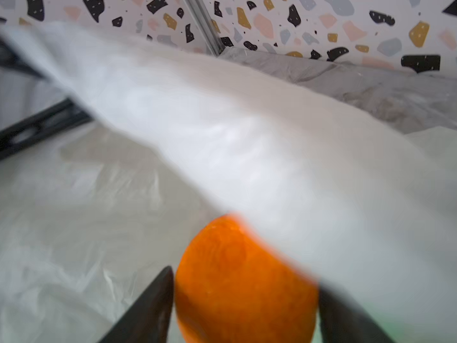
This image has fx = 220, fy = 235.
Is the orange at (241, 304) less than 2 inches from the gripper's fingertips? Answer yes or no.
yes
